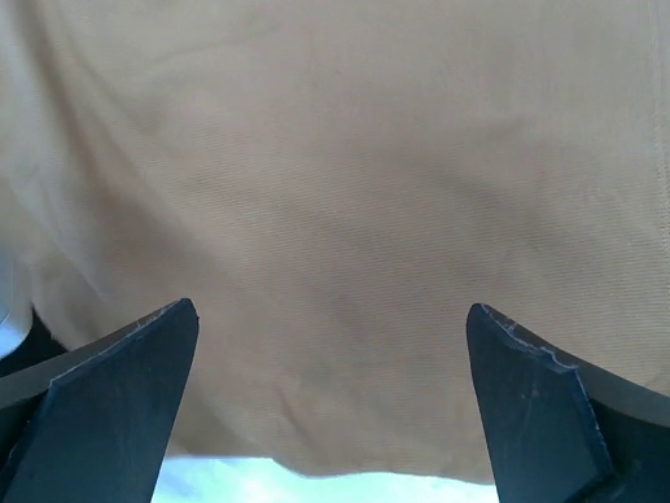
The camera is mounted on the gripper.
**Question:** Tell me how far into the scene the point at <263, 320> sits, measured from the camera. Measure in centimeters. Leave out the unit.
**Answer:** 27.1

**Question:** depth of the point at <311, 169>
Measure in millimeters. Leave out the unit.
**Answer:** 252

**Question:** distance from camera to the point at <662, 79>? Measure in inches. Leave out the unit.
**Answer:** 7.9

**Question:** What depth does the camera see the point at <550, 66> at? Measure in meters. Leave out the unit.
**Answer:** 0.214

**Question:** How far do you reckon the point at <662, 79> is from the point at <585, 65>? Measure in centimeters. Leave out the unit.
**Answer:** 3.1

